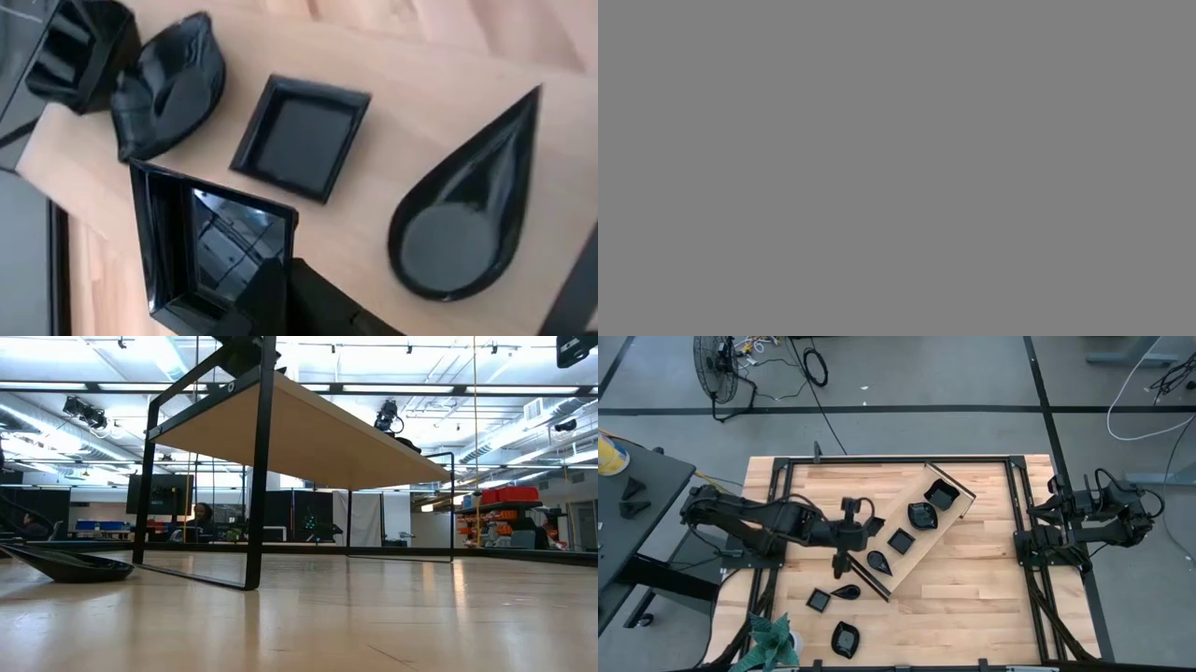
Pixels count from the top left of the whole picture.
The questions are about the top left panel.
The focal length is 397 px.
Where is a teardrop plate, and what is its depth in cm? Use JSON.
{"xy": [464, 200], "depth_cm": 17.1}
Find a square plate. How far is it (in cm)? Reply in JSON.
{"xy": [212, 257], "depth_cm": 13.2}
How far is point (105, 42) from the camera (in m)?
0.284
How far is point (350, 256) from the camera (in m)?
0.208
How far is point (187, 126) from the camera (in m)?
0.246
